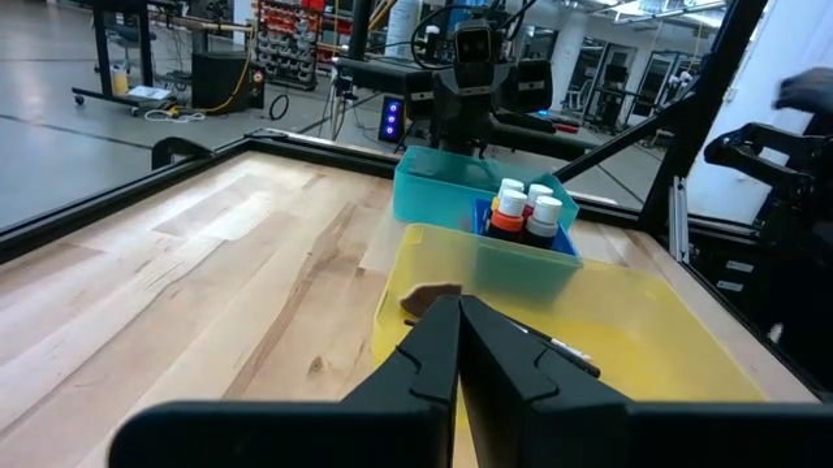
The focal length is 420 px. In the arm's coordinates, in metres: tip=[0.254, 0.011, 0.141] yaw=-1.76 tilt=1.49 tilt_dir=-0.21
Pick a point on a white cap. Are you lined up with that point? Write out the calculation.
White cap: at (513, 199)
Going straight down, the gripper lands: below the image
Error right in the image ≈ 0.101 m
Error up in the image ≈ 0.326 m
Image right, in the arm's axes = (cos(yaw), sin(yaw)) = (cos(-1.76), sin(-1.76)) = (-0.188, -0.982)
Image up, in the arm's axes = (-sin(yaw), cos(yaw)) = (0.982, -0.188)
Move = error right * image right + error up * image up = 0.101 * (-0.188, -0.982) + 0.326 * (0.982, -0.188) = (0.301, -0.160) m
Target = tip + move = (0.254, 0.011) + (0.301, -0.160) = (0.555, -0.149) m
Distance to move = sqrt(0.301^2 + (-0.160)^2) = 0.341 m
Lined up (within 0.02 m)? 0.341 >= 0.02, so no
